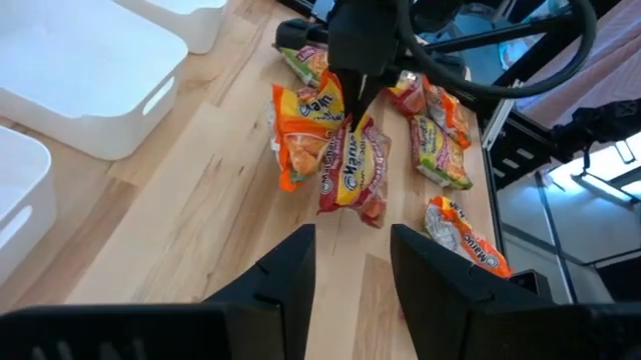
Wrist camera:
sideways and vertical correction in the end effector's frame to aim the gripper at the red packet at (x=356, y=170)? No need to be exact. 2 cm to the right; 5 cm down
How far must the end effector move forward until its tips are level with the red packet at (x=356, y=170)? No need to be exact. ~23 cm
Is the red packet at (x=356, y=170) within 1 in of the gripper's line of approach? no
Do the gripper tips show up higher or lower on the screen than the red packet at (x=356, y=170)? lower
